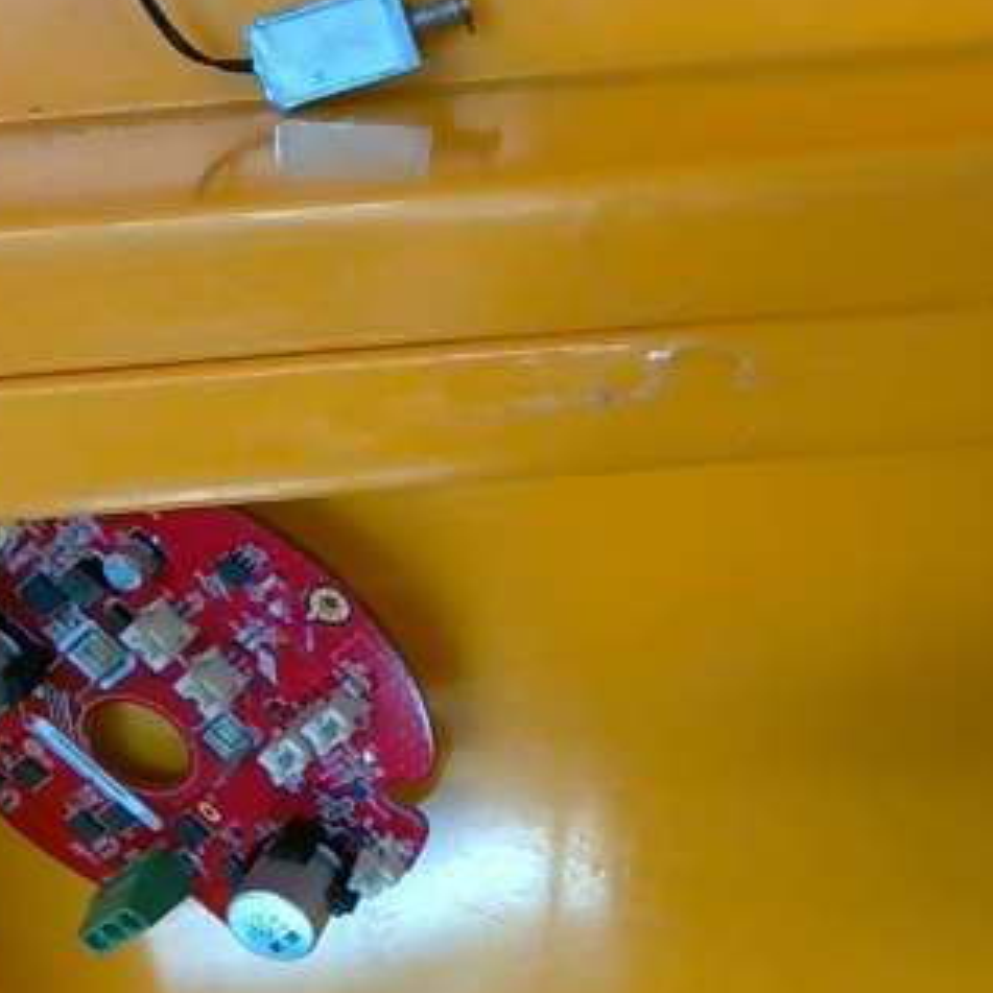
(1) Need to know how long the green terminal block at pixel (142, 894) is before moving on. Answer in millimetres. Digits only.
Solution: 22
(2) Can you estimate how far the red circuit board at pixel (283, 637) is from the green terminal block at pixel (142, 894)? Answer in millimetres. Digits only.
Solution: 59
